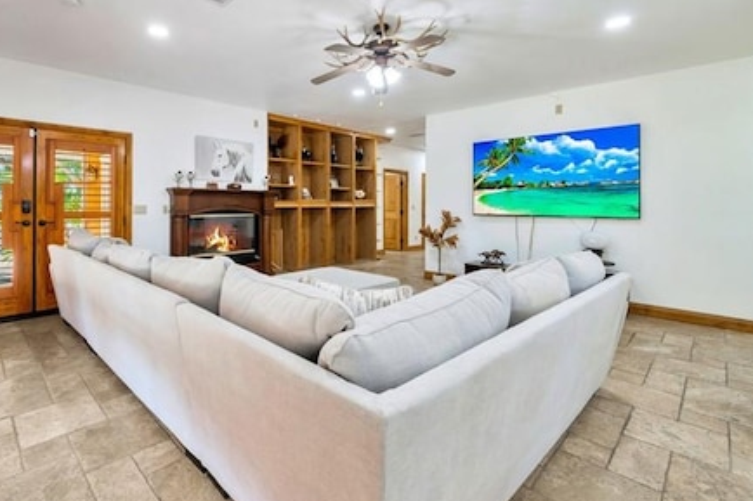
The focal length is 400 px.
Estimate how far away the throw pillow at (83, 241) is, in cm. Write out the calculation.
Edges: (66, 232), (97, 245)
Physical size: about 26.3 cm
Size in pixels = sqrt((97 - 66)^2 + (245 - 232)^2) = 34 px
Distance = focal length * physical size / size in pixels = 400 * 26.3 / 34 = 309.4 cm
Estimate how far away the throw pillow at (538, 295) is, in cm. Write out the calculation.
Edges: (510, 313), (571, 290)
Physical size: about 27.4 cm
Size in pixels = sqrt((571 - 510)^2 + (313 - 290)^2) = 65 px
Distance = focal length * physical size / size in pixels = 400 * 27.4 / 65 = 168.6 cm
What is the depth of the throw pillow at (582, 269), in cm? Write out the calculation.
Edges: (566, 275), (603, 262)
Physical size: about 20.1 cm
Size in pixels = sqrt((603 - 566)^2 + (275 - 262)^2) = 39 px
Distance = focal length * physical size / size in pixels = 400 * 20.1 / 39 = 206.2 cm
